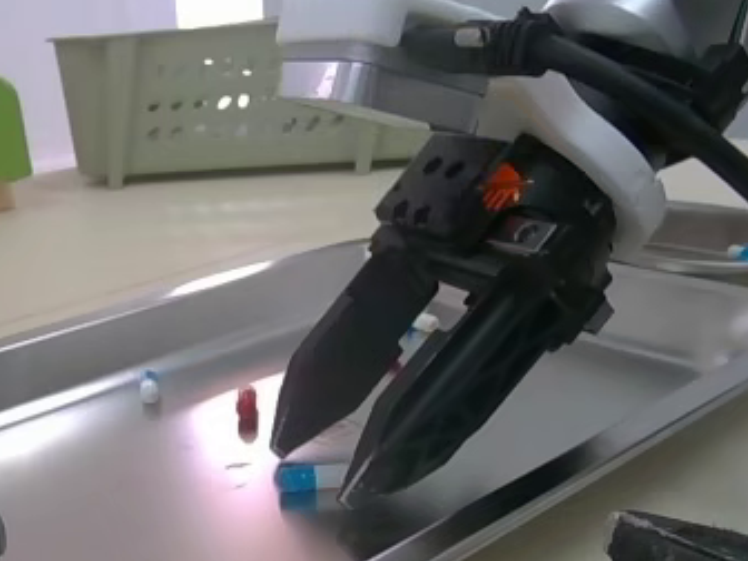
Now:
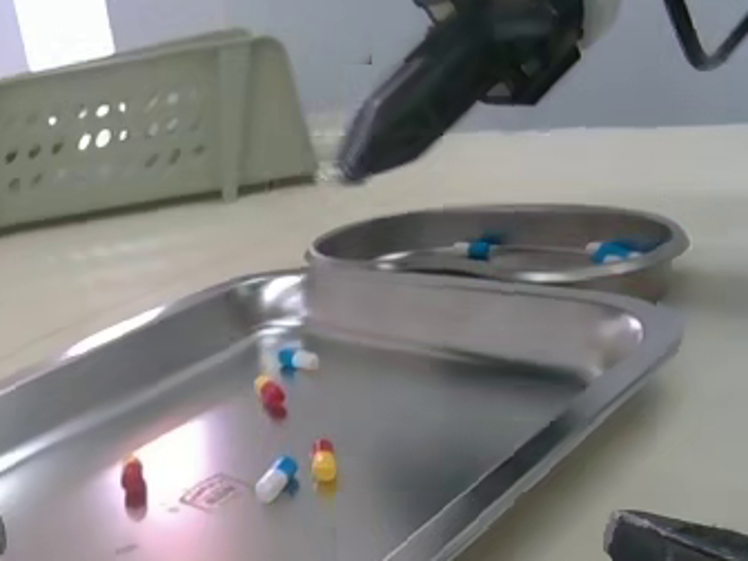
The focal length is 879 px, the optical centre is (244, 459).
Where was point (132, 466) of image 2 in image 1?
[247, 394]
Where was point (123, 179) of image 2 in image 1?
[259, 141]
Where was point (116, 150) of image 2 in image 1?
[256, 112]
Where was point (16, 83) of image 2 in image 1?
[168, 36]
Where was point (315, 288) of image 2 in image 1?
hidden
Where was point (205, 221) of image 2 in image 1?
[335, 190]
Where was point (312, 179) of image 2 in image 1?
hidden
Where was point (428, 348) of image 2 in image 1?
hidden
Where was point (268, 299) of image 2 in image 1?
hidden
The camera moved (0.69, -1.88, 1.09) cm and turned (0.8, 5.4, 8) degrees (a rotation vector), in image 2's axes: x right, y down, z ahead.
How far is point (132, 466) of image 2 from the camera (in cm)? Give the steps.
Match in image 1: (247, 394)
Lens distortion: small
Without the rotation = (247, 394) rotated by (-0.8, -5.4, -8) degrees = (156, 412)
Disparity in y = 412 - 466 = -54 px
Pixels from centre = 412 - 459 = -47 px
Depth = (focal length * move down - pixels from centre * move ahead) / disparity = (879 * (-1.88) - (-47) * 1.09) / (-54) = (-1652.52 - (-51.23)) / (-54) = -1601.29 / (-54) = 29.7 cm
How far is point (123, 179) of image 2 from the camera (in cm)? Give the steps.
Match in image 1: (259, 141)
Lens distortion: small
Without the rotation = (259, 141) rotated by (-0.8, -5.4, -8) degrees = (133, 160)
Disparity in y = 160 - 179 = -19 px
Pixels from centre = 160 - 459 = -299 px
Depth = (focal length * move down - pixels from centre * move ahead) / disparity = (879 * (-1.88) - (-299) * 1.09) / (-19) = (-1652.52 - (-325.91)) / (-19) = -1326.61 / (-19) = 69.8 cm
